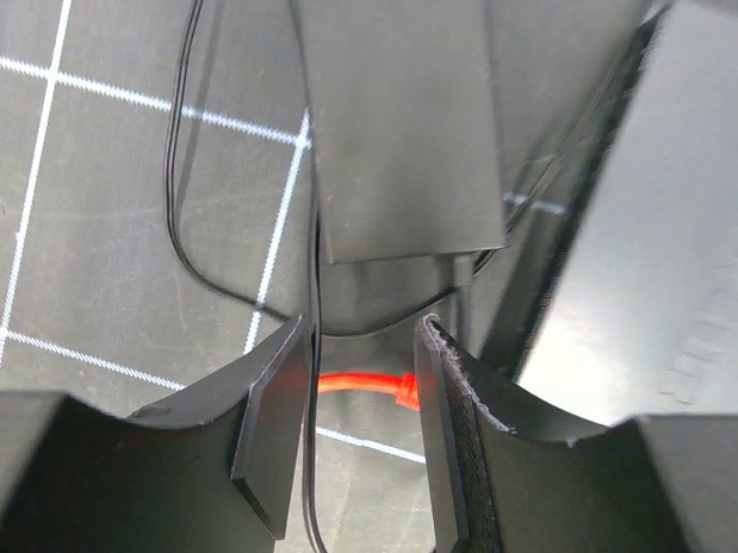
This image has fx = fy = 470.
The spot at pixel x=504, y=429 appears at a camera distance of 6.7 centimeters.
The 3D distance between the spot at pixel x=286, y=292 and the spot at pixel x=125, y=292 comes to 6.7 centimeters.
Ranking the spot at pixel x=453, y=38 and the spot at pixel x=327, y=320 by depth, the farther comes out as the spot at pixel x=327, y=320.
The distance between the lens and the spot at pixel x=377, y=540 is 18.9 centimeters.
